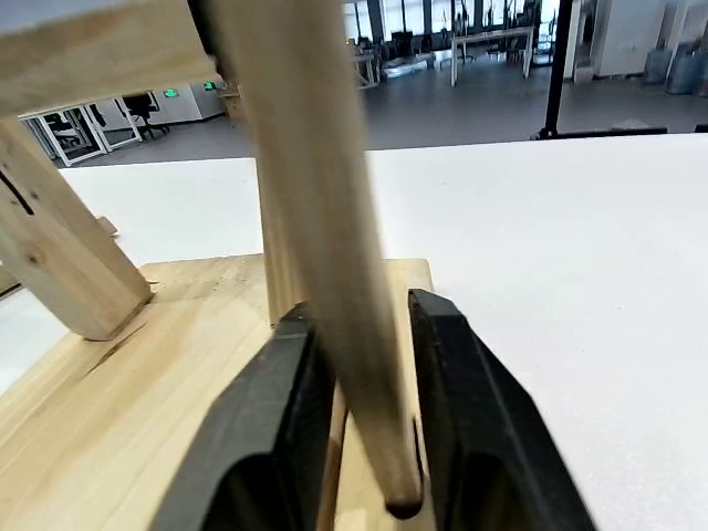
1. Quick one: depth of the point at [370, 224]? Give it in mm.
62mm.
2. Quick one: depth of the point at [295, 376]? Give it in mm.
64mm.
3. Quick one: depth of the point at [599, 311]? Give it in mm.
158mm.
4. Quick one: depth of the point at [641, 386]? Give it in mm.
125mm.
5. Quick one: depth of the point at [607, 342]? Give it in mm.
143mm.
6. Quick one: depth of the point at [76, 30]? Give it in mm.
99mm.
